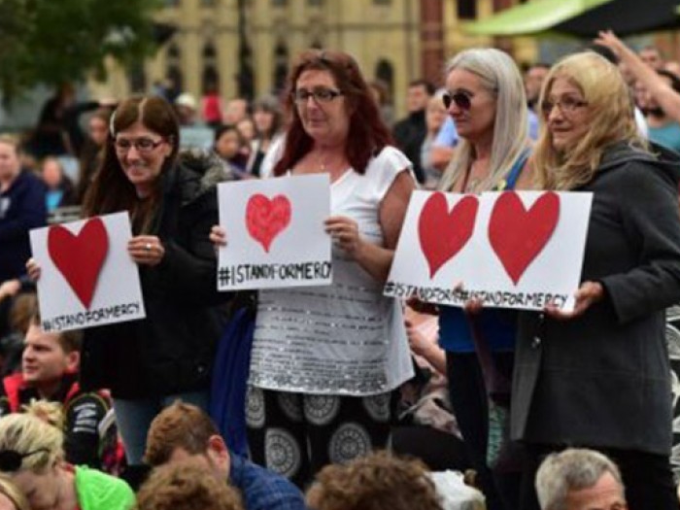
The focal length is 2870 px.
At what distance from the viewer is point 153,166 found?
10.7 m

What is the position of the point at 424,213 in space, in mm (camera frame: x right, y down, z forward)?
(288, -143, 9835)

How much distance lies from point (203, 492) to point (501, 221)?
166cm

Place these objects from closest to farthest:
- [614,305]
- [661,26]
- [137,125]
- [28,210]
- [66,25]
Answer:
[614,305]
[137,125]
[28,210]
[661,26]
[66,25]

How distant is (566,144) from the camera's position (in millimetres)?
9271

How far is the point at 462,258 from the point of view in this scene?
9.62 m

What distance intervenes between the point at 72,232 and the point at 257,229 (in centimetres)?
91

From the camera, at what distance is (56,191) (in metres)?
26.3

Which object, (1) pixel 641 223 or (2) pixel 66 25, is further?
(2) pixel 66 25

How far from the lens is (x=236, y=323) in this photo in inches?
417

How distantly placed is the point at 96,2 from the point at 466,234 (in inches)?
1873

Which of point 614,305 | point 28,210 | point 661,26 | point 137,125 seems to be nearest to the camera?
point 614,305

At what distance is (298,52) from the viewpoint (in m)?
10.7

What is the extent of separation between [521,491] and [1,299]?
7991mm

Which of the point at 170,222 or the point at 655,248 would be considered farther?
the point at 170,222

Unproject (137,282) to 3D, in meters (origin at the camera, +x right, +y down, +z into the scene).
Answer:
(-0.75, 0.10, 10.61)

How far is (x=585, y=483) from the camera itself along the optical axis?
8.61m

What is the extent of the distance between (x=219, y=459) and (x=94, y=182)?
1.96 m

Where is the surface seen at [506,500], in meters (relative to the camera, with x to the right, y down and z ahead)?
(0.56, 0.82, 9.58)

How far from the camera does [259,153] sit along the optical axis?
21737mm

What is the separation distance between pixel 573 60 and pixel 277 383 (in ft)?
5.66

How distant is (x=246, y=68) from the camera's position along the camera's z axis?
34.9 metres

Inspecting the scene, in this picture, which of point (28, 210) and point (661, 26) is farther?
point (661, 26)
